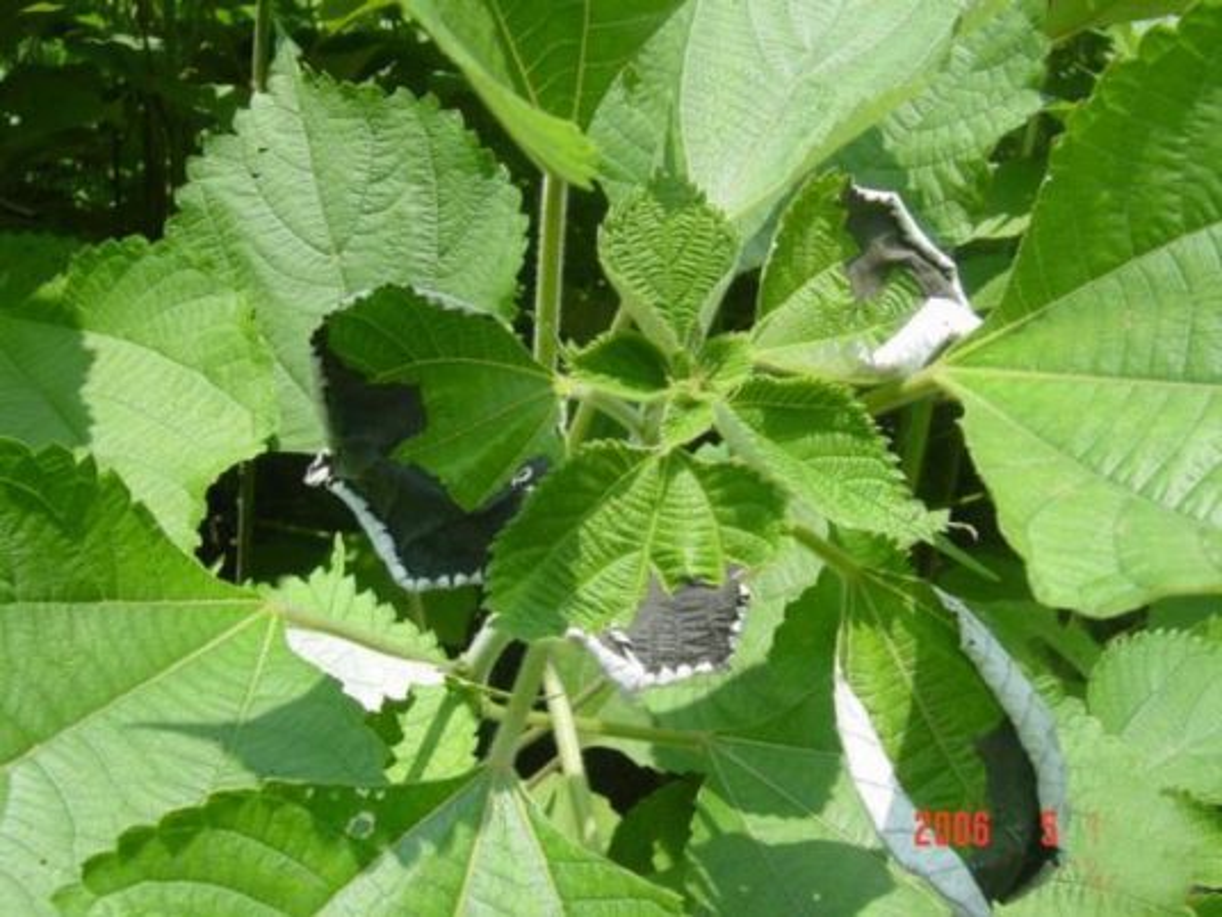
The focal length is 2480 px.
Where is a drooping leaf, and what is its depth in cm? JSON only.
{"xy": [347, 217], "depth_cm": 65.9}
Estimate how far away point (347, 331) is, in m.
0.54
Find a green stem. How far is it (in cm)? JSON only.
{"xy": [609, 728], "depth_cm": 63.9}
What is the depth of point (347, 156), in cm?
65.7
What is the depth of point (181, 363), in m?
0.65
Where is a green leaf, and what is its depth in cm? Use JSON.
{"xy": [363, 856], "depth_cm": 55.2}
